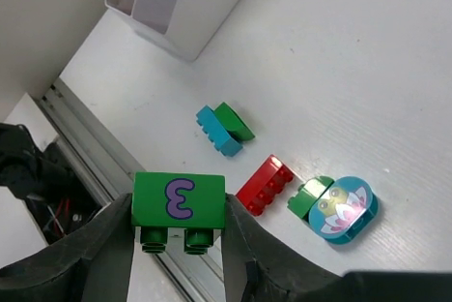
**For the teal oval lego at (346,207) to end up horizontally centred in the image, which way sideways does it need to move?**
Left

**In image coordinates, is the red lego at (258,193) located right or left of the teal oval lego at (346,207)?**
Left

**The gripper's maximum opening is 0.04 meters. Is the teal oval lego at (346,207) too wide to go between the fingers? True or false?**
True

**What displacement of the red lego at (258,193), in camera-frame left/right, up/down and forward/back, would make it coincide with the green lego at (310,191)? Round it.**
Right 0.04 meters, then up 0.00 meters, then back 0.03 meters

